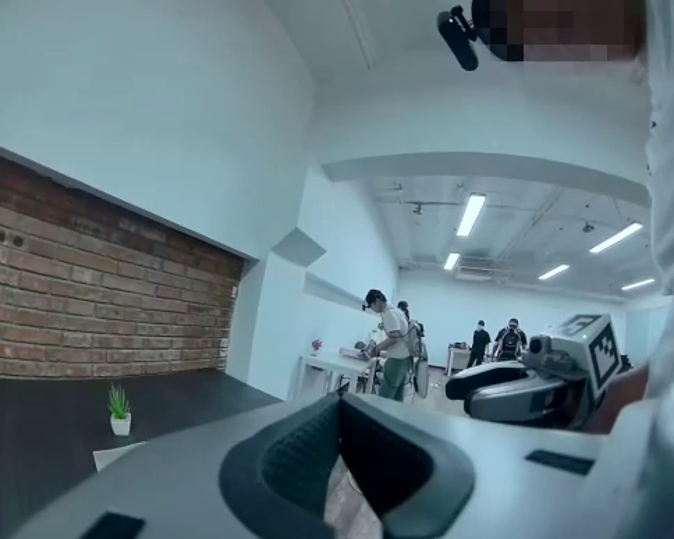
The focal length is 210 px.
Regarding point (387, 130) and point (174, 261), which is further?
point (387, 130)

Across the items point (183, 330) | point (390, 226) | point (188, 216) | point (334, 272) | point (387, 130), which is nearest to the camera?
point (188, 216)

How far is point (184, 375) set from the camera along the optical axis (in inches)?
31.17

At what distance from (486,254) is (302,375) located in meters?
5.041

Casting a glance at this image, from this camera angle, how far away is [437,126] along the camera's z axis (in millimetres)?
1089

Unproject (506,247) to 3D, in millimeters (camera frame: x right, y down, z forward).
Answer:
(3793, -568, 4022)

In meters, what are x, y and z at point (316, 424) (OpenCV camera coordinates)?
(-0.009, 0.070, 0.081)

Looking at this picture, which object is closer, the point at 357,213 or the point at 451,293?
the point at 357,213

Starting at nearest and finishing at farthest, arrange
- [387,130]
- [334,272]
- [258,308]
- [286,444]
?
[286,444]
[258,308]
[387,130]
[334,272]

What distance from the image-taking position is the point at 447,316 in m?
4.958

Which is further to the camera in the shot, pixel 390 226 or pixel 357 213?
pixel 390 226

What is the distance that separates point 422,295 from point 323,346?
3.892m

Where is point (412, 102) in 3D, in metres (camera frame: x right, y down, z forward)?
(0.506, -1.134, 1.191)

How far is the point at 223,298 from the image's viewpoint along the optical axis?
3.592 ft

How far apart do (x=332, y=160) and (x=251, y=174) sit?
0.527 metres

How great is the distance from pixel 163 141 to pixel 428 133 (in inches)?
52.52

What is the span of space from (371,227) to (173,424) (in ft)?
10.281

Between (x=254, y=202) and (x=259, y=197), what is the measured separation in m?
0.056

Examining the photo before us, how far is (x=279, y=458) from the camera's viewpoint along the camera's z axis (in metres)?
0.056

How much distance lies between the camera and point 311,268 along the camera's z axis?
5.490 feet

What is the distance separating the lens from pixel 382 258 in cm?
390.0

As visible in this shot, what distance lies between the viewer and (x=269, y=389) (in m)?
1.164

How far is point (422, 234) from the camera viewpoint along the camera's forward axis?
13.717 feet
